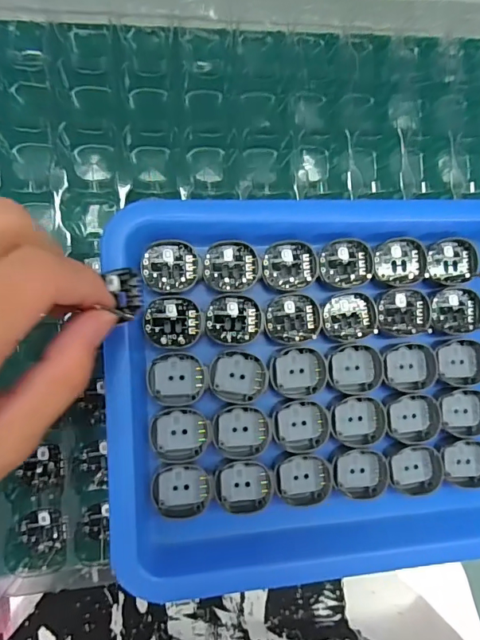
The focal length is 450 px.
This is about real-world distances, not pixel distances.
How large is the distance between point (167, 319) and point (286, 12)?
18.7 cm

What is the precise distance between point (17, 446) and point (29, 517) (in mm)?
116

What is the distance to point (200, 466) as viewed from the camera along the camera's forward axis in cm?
21.6

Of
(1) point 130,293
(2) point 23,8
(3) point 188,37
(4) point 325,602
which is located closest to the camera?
(1) point 130,293

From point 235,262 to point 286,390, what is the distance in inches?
2.72

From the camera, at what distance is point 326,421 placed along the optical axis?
0.227 meters

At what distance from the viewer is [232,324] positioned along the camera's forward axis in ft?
0.726

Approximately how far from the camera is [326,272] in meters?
0.230

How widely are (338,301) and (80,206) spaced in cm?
14.7

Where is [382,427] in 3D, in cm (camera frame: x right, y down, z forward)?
(7.3, 5.5, 23.2)

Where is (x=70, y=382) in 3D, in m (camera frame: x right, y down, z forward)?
(-0.055, 0.020, 0.147)

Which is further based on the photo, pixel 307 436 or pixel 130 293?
pixel 307 436

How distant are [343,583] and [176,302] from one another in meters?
0.261

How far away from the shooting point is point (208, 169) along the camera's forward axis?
0.856 ft

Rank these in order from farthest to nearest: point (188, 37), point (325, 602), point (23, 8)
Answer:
point (325, 602), point (188, 37), point (23, 8)

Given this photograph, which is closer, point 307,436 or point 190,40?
point 307,436

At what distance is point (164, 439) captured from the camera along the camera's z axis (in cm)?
21.4

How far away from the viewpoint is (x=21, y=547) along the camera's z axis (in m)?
0.226

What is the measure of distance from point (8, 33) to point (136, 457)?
8.98 inches

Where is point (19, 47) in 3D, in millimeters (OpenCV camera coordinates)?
(-118, -146, 240)

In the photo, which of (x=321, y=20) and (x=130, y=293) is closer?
(x=130, y=293)

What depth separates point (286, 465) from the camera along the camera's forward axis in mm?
223

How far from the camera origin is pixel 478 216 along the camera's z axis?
0.236m
